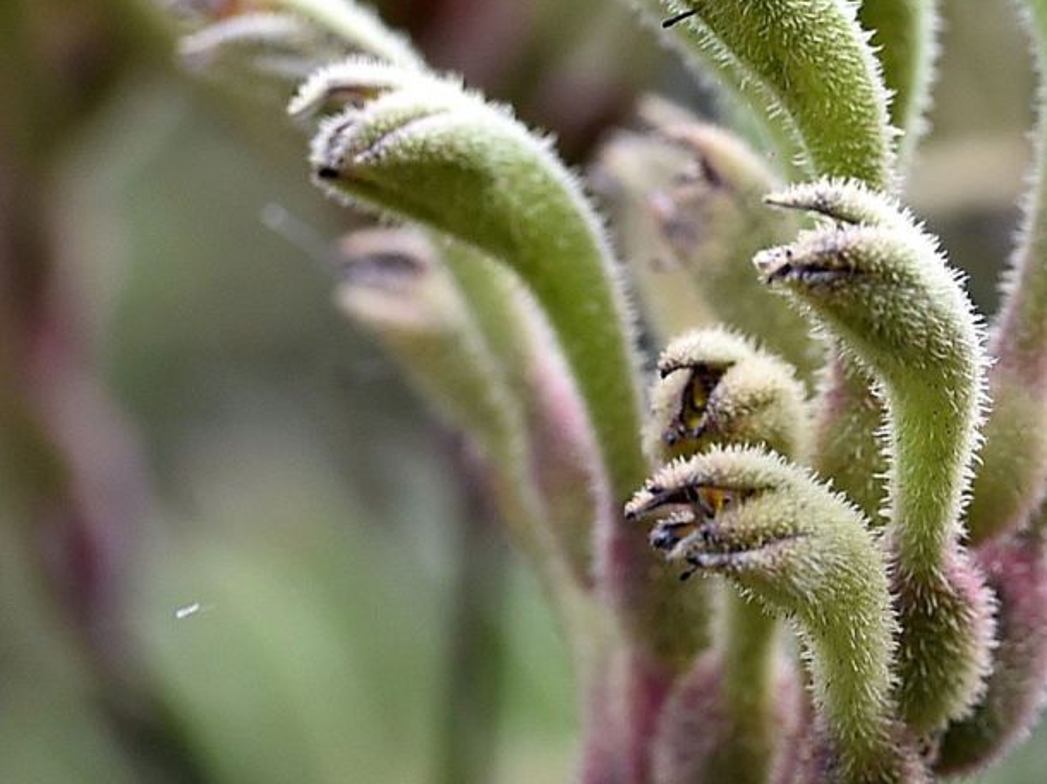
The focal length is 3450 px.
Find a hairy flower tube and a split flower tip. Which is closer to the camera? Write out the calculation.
Hairy flower tube: pixel (925, 419), depth ≈ 16.4 cm
Split flower tip: pixel (272, 19), depth ≈ 19.4 cm
Compare the depths: 16.4 < 19.4
Closer: hairy flower tube
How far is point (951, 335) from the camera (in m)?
0.162
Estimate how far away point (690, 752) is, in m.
0.181
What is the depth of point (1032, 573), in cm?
18.0
